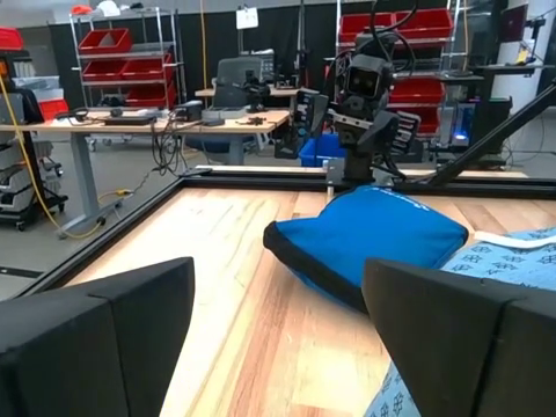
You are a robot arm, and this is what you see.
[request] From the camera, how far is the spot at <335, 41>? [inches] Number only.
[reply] 152.0
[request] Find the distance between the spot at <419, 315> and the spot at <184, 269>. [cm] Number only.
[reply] 5.2
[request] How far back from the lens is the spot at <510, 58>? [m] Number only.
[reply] 3.564
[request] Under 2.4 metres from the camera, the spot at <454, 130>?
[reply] No.
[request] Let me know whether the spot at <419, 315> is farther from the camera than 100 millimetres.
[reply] No.
